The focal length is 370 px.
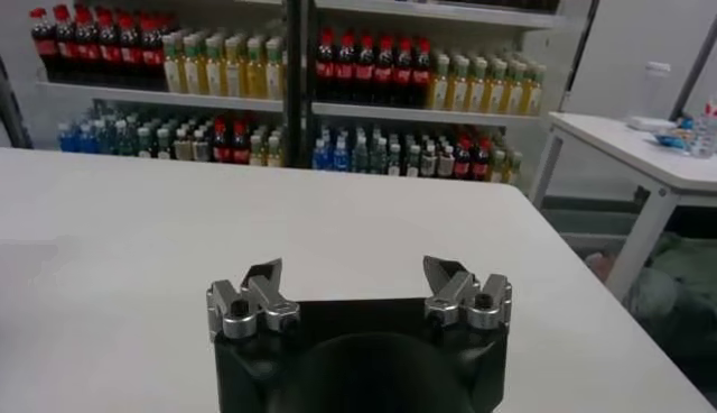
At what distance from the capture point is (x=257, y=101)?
1360mm

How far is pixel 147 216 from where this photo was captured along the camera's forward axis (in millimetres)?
497

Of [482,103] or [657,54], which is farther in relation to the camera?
[657,54]

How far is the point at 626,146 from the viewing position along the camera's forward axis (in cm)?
99.7

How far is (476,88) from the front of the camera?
139.4cm

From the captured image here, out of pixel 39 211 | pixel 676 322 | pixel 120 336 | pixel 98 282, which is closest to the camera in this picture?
pixel 120 336

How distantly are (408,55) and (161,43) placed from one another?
882mm

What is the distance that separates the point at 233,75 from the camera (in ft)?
4.417

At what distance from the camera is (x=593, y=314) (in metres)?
0.403

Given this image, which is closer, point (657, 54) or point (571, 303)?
point (571, 303)

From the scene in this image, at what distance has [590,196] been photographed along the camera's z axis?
234.0 cm

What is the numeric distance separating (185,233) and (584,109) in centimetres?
216.9

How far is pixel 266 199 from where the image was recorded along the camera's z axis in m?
0.563

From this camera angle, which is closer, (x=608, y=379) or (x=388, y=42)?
(x=608, y=379)

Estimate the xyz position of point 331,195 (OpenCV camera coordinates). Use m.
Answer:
(-0.050, -0.024, 0.592)

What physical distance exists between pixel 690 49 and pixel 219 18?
2.276m

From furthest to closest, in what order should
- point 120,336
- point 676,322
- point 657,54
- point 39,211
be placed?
1. point 657,54
2. point 676,322
3. point 39,211
4. point 120,336

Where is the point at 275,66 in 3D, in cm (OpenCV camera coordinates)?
(-31.7, -52.0, 134.0)

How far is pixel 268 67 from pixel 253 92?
0.359ft

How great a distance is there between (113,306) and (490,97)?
1384 millimetres

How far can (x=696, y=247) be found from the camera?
1410 mm

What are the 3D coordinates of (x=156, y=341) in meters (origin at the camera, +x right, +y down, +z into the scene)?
(-0.182, 0.115, 0.325)

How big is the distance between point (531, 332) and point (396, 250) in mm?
179
